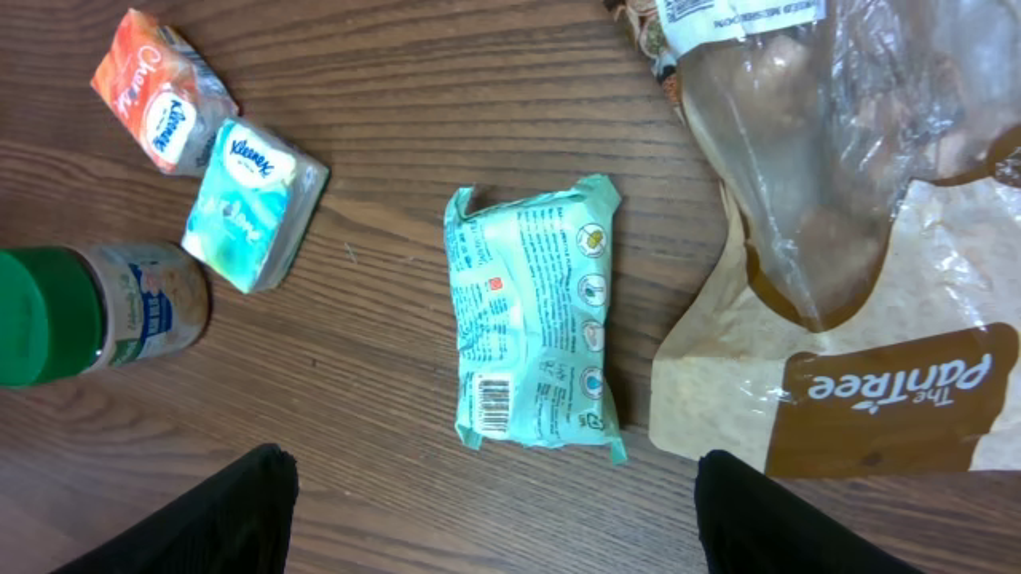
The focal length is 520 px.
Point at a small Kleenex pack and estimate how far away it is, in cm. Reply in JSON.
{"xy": [264, 182], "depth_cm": 24.9}
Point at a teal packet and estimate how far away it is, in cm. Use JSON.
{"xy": [530, 260], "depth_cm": 20.4}
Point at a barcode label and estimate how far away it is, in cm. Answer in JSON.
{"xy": [495, 388], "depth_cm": 22.7}
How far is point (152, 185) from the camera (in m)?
0.315
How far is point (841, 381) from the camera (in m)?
0.161
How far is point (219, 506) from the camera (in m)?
0.070
